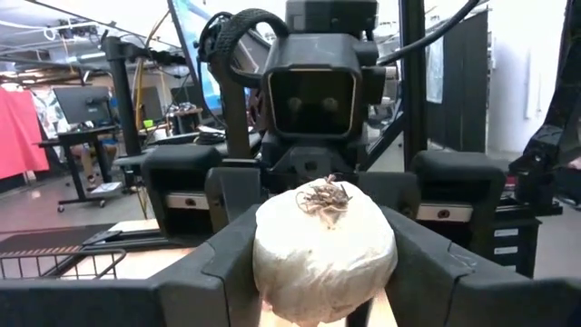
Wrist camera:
farther from camera: point column 93, row 16 than point column 398, row 292? Write 1 for yes and 0 for no. -> 1
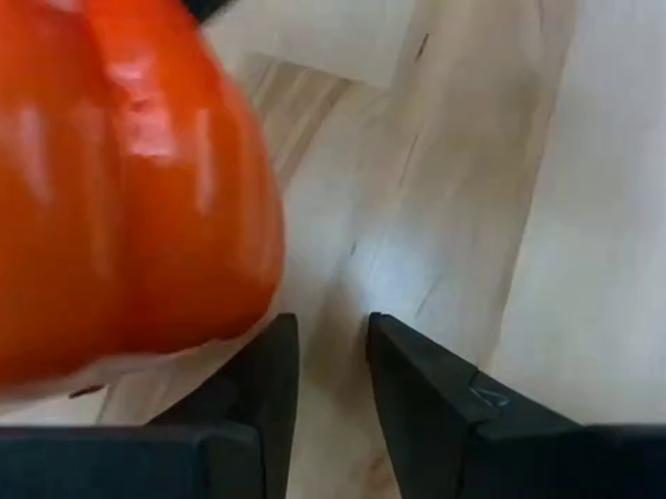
farther from camera: point column 260, row 168 than point column 498, row 82? Write 1 for yes and 0 for no. -> 0
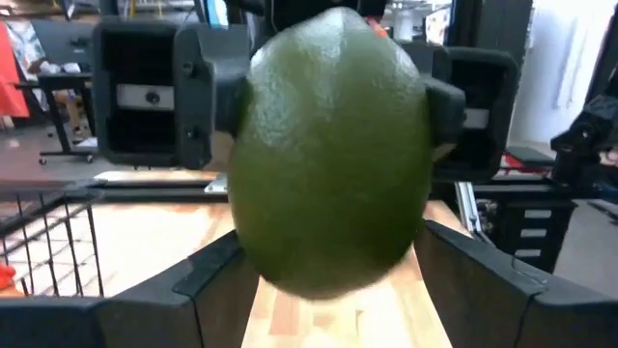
farther from camera: point column 43, row 148 than point column 460, row 298? Write 1 for yes and 0 for no. -> 1
